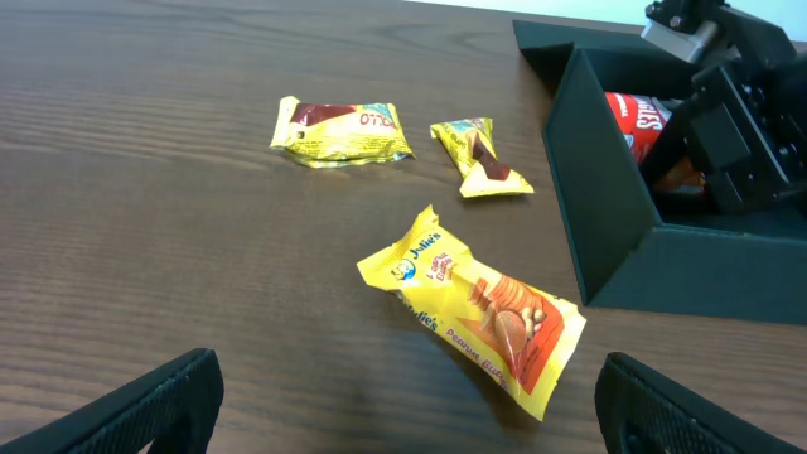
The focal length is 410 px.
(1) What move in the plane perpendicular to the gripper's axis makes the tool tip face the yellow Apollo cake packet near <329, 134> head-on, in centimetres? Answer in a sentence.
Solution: In its own frame, the gripper should go toward the yellow Apollo cake packet near <329, 134> by 5.6 cm left and 0.2 cm up.
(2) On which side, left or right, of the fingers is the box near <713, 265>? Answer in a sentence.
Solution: With respect to the fingers, the box is located on the right.
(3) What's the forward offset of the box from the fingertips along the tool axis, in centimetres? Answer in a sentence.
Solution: Moving straight along its axis, the tool tip reaches the level of the box after 11.1 cm.
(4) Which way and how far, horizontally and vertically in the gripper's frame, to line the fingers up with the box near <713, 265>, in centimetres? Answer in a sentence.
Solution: The alignment correction needed for the box near <713, 265> in gripper coordinates is 16.1 cm right and 3.9 cm down.
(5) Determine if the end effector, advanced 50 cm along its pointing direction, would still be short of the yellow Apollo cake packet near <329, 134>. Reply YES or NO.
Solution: NO.
